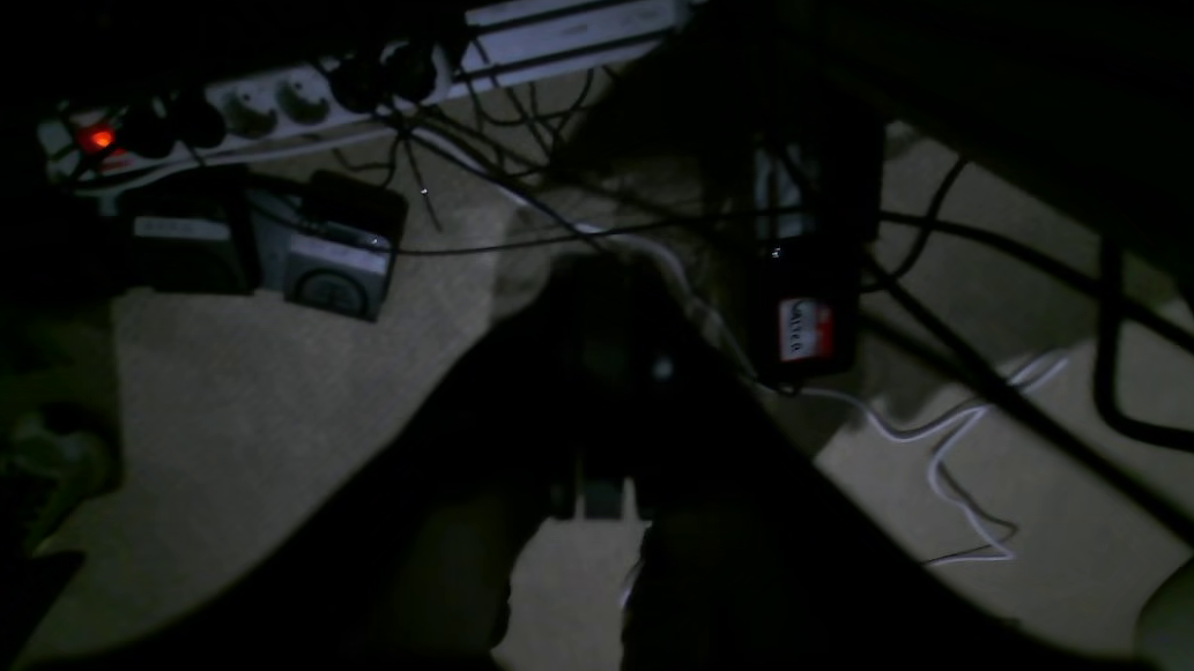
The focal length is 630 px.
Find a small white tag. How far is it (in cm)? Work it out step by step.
Pixel: (153, 226)
Edge pixels: (133, 225), (230, 232)
Apparent size = √((230 − 133)² + (232 − 225)²) = 97 px
True size ≈ 8.7 cm
Distance from the camera = focal length × true size / apparent size = 630 × 8.7 / 97 = 56.5 cm
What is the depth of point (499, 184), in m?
0.61
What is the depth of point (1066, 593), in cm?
104.0
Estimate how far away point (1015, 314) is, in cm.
76.0
